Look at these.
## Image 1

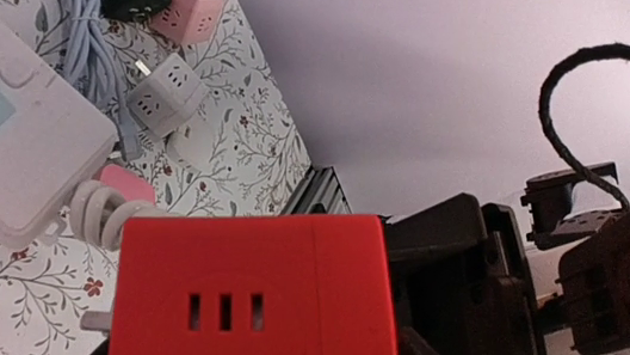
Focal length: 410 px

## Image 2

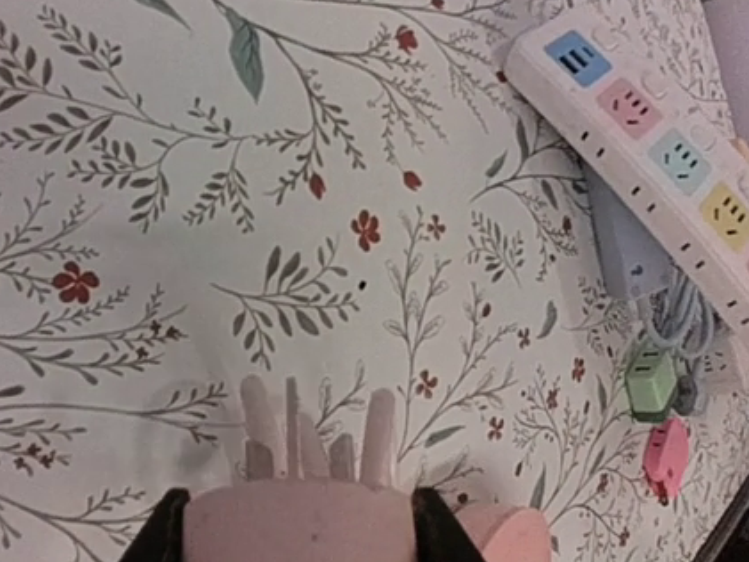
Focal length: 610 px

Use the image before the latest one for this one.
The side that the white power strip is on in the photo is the left.
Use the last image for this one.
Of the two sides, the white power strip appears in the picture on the right.
